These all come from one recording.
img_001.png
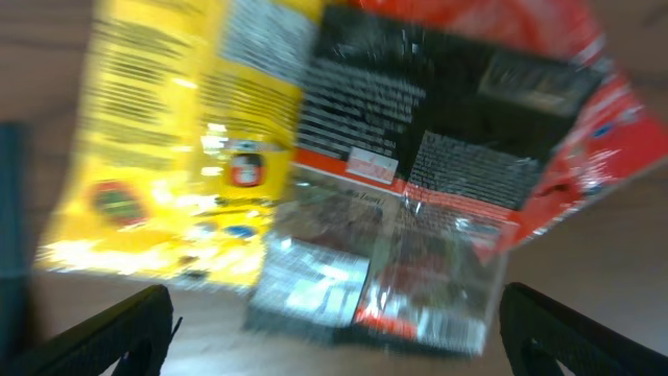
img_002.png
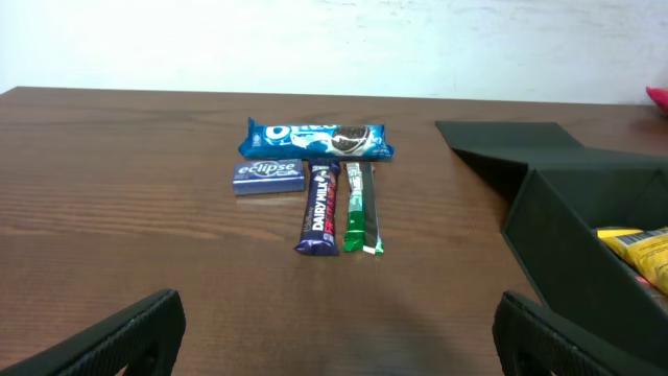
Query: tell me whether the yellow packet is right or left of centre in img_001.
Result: Left.
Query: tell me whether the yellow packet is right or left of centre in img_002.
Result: Right.
